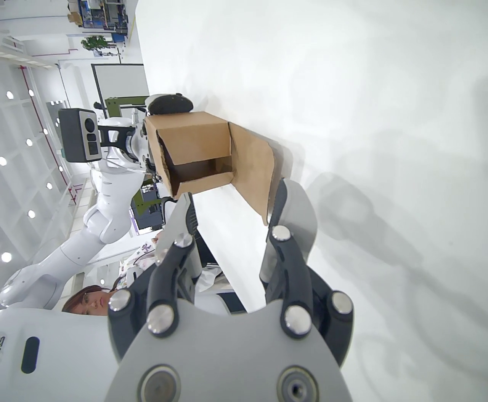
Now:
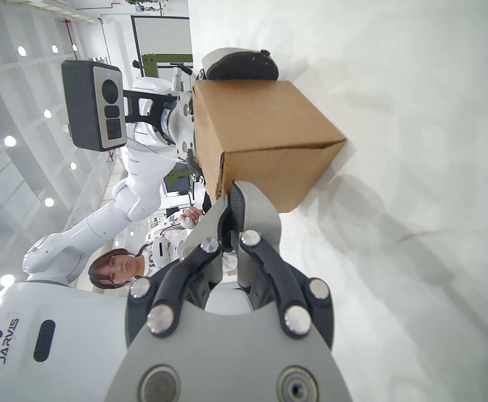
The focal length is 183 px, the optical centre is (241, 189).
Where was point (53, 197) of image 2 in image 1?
[11, 251]
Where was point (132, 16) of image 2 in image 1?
[93, 65]
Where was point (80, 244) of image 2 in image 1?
[55, 271]
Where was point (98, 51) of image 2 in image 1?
[56, 95]
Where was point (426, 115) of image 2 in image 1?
[248, 124]
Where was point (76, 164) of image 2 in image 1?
[35, 212]
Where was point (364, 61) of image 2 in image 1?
[228, 104]
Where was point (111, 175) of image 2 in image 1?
[74, 219]
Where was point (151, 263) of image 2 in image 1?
hidden
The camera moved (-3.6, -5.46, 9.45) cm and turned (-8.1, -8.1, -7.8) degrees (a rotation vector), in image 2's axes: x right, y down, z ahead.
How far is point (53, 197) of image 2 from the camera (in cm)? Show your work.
In image 1: (11, 251)
Lens distortion: too large to triangulate
Depth: about 404.1 cm
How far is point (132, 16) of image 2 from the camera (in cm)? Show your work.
In image 1: (93, 65)
Lens distortion: too large to triangulate
Depth: about 113.0 cm
